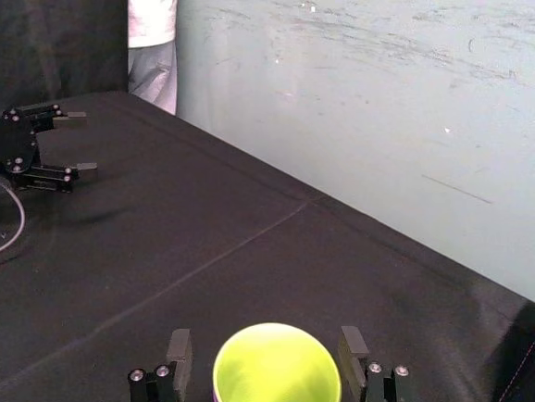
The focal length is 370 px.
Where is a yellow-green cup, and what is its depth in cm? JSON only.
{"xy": [272, 368], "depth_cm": 22.4}
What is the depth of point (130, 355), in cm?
29.2
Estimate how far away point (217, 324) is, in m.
0.320
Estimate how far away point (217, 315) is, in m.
0.328
